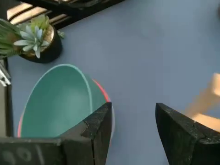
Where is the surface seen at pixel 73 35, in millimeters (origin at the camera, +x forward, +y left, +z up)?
(418, 100, 129)

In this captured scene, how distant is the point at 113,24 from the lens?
1.319ft

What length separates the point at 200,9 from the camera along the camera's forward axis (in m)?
0.36

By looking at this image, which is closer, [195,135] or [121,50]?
[195,135]

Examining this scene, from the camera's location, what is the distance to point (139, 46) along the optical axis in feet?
1.16

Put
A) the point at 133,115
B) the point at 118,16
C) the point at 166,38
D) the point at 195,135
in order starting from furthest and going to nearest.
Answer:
the point at 118,16
the point at 166,38
the point at 133,115
the point at 195,135

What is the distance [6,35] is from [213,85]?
1.250ft

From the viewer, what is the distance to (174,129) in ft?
0.24

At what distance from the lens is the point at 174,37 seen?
341 millimetres

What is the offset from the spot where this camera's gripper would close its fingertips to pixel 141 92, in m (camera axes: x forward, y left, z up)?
(0.196, -0.048, -0.002)

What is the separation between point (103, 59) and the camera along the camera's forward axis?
1.186 feet

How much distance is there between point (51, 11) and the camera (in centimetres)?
42.0

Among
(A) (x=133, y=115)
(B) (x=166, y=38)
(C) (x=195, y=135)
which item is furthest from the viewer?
(B) (x=166, y=38)

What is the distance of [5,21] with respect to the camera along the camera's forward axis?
313 millimetres

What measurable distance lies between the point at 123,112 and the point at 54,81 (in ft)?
0.46

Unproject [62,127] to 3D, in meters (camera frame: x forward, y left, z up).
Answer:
(0.264, 0.083, -0.078)

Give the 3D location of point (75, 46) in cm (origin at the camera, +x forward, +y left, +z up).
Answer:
(40.0, 9.2, 9.6)

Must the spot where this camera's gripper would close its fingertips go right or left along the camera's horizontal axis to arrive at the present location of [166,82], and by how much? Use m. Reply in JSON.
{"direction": "right", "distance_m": 0.099}

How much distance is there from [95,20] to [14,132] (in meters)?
0.34

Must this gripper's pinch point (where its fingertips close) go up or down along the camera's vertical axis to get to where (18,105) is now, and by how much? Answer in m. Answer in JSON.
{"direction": "down", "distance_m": 0.036}

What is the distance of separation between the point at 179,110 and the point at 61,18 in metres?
0.39

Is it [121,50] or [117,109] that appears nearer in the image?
[117,109]

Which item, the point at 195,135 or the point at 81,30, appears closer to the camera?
the point at 195,135

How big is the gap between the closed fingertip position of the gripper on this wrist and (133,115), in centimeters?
18.8

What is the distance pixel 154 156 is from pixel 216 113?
136 mm

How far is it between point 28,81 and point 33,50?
10.2 centimetres

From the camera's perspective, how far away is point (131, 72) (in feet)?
1.08
